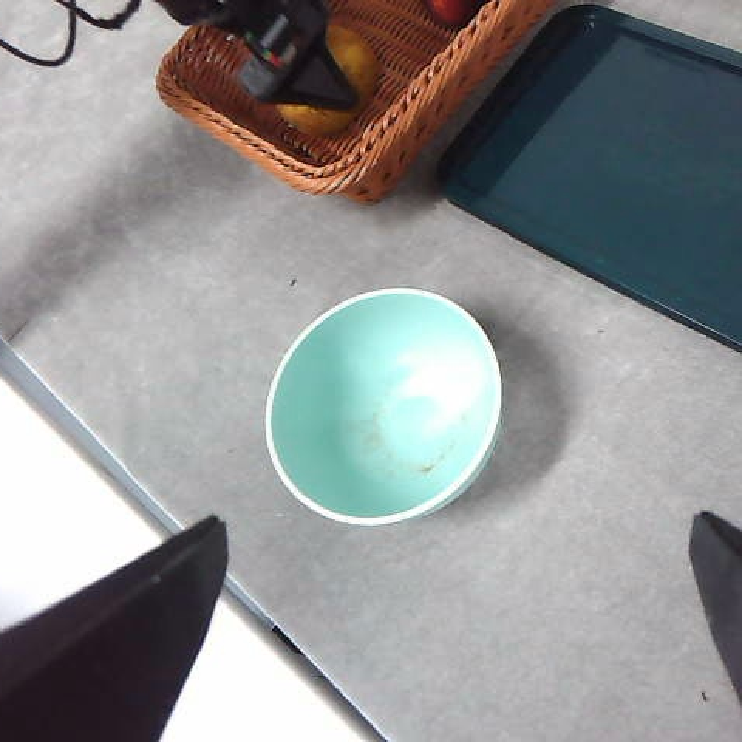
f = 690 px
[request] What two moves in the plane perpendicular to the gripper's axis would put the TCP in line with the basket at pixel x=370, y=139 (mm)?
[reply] left 50 mm and up 50 mm
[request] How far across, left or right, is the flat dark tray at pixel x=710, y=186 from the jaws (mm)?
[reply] right 139 mm
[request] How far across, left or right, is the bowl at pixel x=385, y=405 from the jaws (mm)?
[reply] left 42 mm
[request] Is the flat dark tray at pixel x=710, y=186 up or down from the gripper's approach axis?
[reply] up
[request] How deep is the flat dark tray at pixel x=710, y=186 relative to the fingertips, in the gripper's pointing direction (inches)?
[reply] approximately 11.6 in
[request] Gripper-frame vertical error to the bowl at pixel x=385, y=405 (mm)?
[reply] down 89 mm
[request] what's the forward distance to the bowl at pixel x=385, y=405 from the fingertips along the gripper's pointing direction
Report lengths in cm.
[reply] approximately 25.4 cm
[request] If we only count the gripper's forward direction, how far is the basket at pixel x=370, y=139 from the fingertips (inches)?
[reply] approximately 12.0 in
